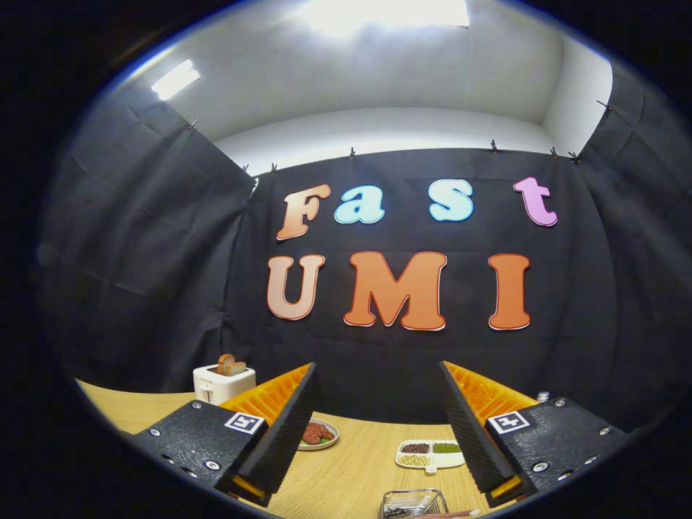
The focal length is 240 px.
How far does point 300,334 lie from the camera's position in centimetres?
81.4

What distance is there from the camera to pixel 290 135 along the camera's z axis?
1.831 metres

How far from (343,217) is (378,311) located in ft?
1.422

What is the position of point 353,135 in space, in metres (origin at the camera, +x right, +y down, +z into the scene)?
(0.020, -1.111, 1.621)

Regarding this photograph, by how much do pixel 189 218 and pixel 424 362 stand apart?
112.2 centimetres

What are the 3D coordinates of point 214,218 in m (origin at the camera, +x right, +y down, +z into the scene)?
(-0.638, -0.229, 0.997)

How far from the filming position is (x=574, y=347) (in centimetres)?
46.3

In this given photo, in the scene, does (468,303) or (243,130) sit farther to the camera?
(243,130)

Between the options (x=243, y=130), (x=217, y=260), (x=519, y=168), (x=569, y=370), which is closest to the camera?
(x=569, y=370)

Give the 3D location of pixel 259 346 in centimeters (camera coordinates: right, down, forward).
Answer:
(-37.4, 40.3, 87.7)

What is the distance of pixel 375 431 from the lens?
477 millimetres

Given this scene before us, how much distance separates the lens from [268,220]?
3.555 ft

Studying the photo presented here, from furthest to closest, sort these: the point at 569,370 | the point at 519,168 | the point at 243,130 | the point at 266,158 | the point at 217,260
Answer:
the point at 243,130 → the point at 266,158 → the point at 217,260 → the point at 519,168 → the point at 569,370

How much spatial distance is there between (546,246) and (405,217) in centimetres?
54.6

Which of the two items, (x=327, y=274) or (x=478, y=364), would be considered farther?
(x=327, y=274)

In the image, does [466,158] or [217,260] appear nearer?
[466,158]

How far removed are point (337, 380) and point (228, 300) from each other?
2.109 feet

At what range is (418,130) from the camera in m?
1.500

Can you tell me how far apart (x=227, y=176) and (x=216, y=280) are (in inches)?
24.56

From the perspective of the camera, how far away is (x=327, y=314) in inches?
31.49

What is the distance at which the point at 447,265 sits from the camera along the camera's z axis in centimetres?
71.7

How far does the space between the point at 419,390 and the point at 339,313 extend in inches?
15.64

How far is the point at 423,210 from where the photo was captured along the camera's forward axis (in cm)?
81.2
